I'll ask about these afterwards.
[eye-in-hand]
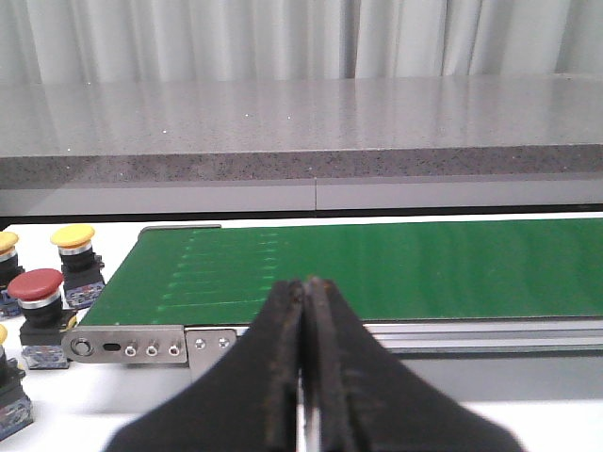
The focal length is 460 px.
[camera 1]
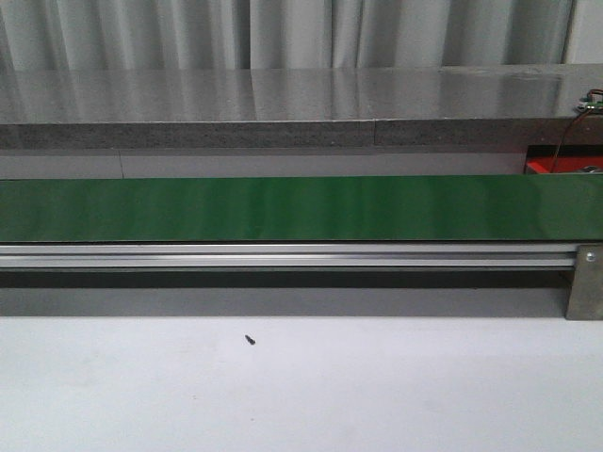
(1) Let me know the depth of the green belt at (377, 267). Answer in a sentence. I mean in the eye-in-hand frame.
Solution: The range from the camera to the green belt at (377, 267) is 373 mm.
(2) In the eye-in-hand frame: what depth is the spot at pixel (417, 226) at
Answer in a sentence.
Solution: The estimated depth of the spot at pixel (417, 226) from the camera is 440 mm.
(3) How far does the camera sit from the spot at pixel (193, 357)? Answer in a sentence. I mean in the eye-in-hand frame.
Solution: The distance from the camera to the spot at pixel (193, 357) is 313 mm.
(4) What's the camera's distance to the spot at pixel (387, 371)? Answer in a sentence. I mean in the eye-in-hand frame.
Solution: The image puts the spot at pixel (387, 371) at a depth of 76 mm.
